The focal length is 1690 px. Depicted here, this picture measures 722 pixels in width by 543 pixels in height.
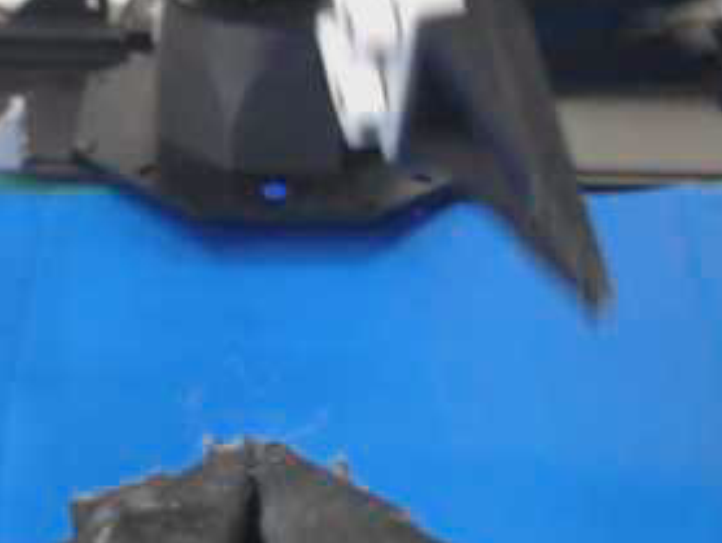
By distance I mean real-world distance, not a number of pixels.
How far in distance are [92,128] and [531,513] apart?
32.5 centimetres

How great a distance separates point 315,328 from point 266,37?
0.434 ft

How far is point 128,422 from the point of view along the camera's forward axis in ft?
2.084

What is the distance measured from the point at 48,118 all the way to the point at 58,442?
0.281m

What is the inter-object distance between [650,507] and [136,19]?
455 millimetres

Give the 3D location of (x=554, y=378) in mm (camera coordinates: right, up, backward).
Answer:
(77, -43, -678)

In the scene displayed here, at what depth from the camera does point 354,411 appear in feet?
2.133

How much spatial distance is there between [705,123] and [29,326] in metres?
0.388

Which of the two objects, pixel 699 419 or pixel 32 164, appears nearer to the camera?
pixel 699 419

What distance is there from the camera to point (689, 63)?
43.7 centimetres

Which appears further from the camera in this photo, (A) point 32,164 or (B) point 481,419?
(A) point 32,164

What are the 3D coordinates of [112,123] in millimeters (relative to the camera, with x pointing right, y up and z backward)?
(-120, 71, -821)

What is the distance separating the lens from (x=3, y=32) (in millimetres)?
915

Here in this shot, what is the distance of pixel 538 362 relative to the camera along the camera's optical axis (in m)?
0.687

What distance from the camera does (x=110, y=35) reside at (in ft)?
2.990

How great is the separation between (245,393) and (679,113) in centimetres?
35.0

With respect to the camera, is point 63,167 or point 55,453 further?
point 63,167

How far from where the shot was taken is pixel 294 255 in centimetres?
75.1

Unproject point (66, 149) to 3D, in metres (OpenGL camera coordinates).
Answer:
(-0.144, 0.060, -0.830)

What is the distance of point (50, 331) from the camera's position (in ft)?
2.254

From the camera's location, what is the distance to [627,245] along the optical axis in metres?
0.775
